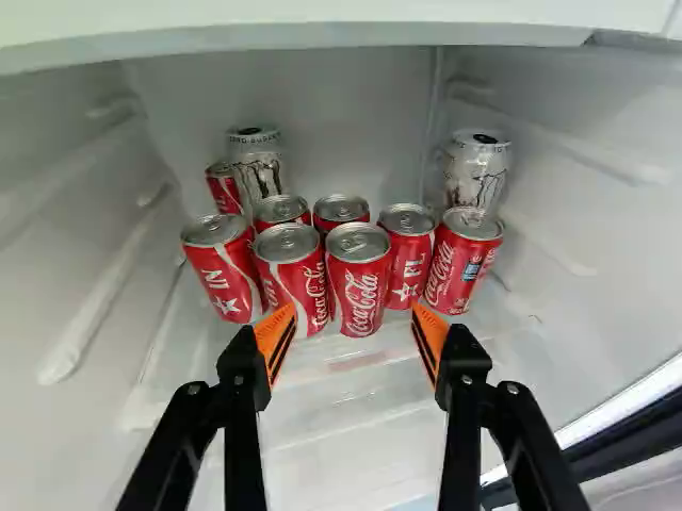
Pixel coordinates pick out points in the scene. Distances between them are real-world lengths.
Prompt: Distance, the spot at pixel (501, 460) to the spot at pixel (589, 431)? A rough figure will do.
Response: ~17 centimetres.

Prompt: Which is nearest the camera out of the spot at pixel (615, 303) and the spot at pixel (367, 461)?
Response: The spot at pixel (615, 303).

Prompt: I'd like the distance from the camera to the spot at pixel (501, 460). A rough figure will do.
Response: ~37 centimetres.

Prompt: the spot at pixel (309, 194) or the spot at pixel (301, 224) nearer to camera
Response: The spot at pixel (301, 224).

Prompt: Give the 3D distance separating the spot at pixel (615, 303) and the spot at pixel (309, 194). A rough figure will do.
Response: ~37 centimetres.

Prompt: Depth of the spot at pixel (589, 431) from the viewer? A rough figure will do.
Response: ~24 centimetres.

